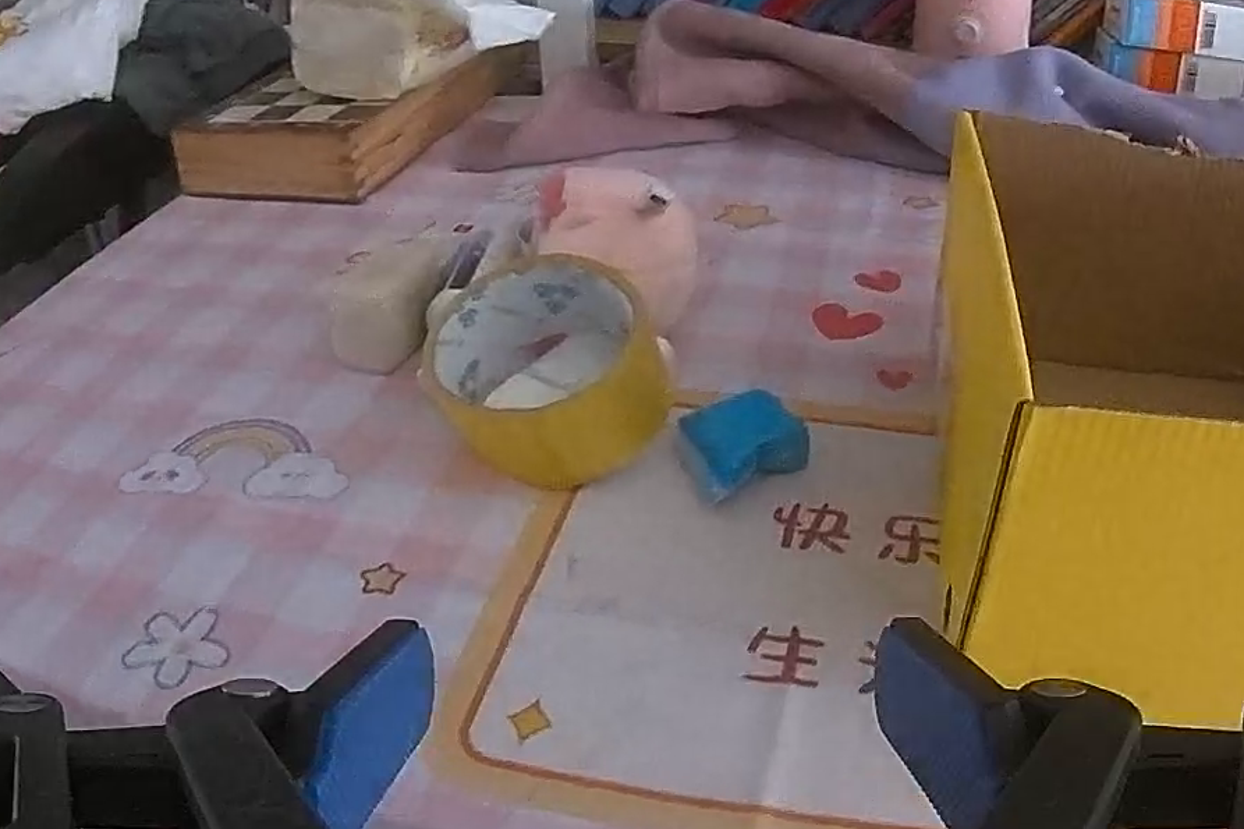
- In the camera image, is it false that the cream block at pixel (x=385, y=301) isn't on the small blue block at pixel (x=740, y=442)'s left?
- Yes.
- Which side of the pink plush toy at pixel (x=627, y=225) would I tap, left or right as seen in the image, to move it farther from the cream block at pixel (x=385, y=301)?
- Left.
